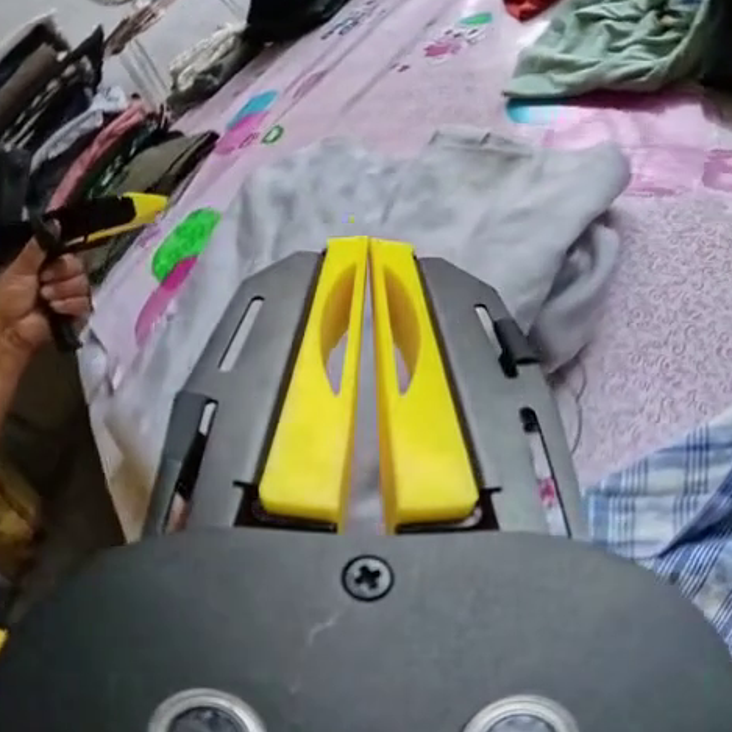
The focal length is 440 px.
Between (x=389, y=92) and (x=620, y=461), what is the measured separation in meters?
0.439

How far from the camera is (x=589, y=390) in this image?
0.631ft

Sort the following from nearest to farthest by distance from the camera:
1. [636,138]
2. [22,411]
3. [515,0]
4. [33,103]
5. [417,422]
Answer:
[417,422] → [636,138] → [515,0] → [33,103] → [22,411]

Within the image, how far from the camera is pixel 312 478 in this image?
0.070 m

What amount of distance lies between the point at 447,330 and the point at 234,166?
0.557 meters

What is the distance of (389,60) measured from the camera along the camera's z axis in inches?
18.77

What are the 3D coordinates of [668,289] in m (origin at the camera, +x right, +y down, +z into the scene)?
(0.150, -0.029, 0.186)

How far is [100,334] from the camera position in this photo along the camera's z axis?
0.497 metres

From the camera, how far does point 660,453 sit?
15.7 centimetres

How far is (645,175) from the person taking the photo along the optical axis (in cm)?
21.5

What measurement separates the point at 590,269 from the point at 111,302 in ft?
1.842

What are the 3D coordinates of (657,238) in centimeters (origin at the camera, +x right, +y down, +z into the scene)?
(15.7, -5.9, 19.8)

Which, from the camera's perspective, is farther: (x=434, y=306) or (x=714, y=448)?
(x=714, y=448)

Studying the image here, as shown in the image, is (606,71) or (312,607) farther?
(606,71)

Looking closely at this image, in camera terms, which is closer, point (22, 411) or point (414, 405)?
point (414, 405)

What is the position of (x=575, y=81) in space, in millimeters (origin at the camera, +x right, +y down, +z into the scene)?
(164, -205, 262)

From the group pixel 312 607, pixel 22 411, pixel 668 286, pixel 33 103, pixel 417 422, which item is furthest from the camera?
pixel 22 411

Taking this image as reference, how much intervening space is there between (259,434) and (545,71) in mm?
372

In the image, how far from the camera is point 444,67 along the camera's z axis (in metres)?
0.395

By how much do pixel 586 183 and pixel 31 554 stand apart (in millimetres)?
2266

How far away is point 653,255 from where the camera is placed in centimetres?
19.6

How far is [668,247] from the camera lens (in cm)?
19.3

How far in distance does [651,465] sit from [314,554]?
0.158m
